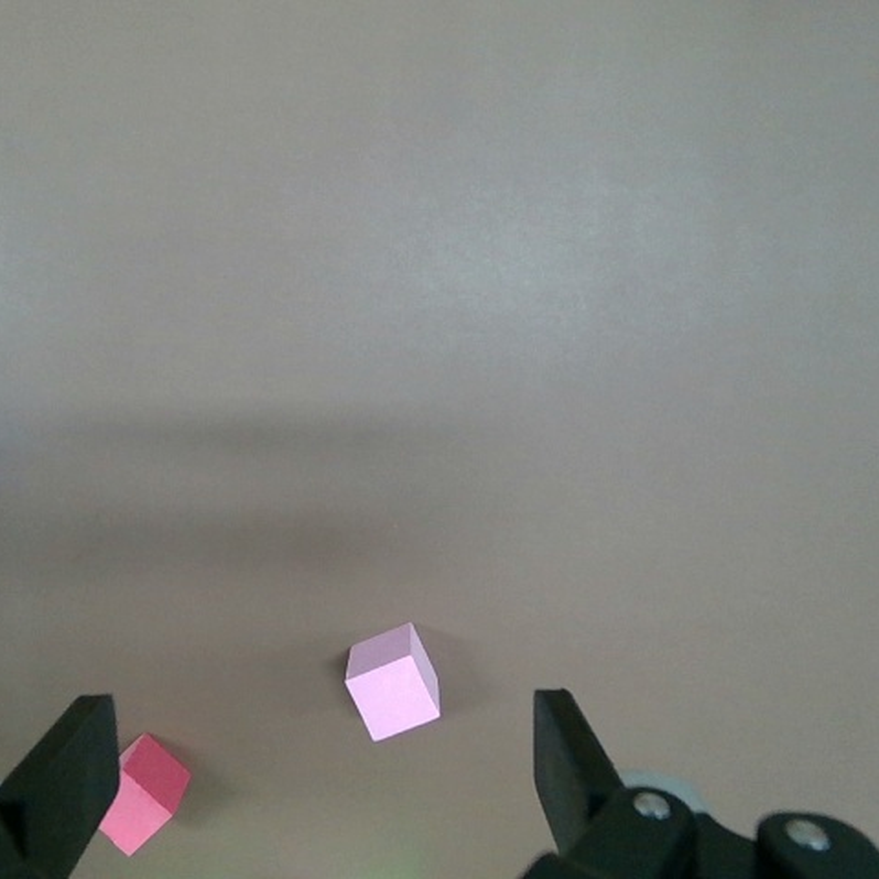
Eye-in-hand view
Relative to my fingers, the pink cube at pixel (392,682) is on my right.
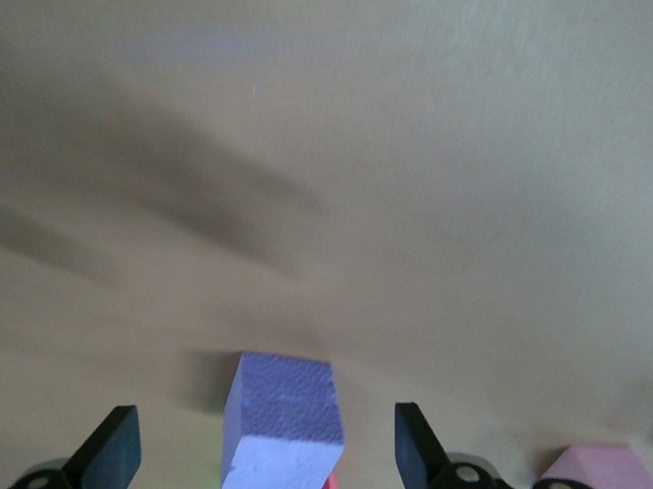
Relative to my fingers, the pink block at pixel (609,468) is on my right.
